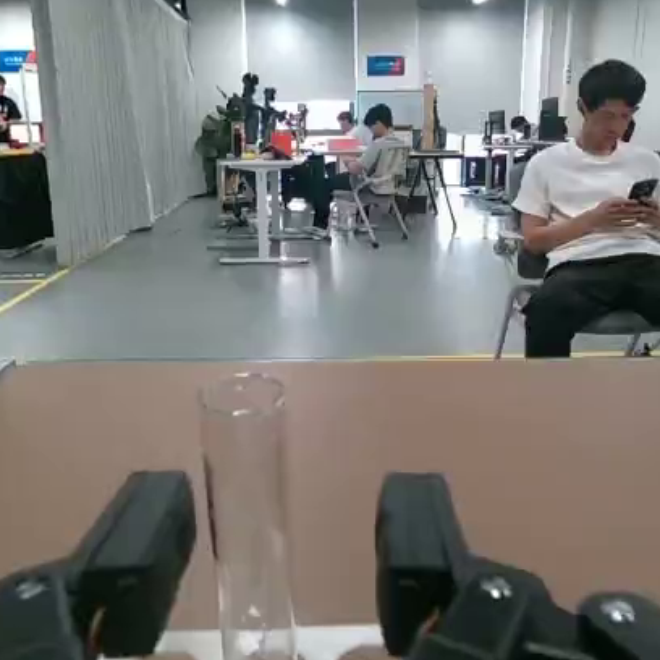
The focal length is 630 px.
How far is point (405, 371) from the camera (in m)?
0.608
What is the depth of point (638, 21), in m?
6.014
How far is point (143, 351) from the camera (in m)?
2.927
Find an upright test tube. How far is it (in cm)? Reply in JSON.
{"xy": [246, 518], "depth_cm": 13.5}
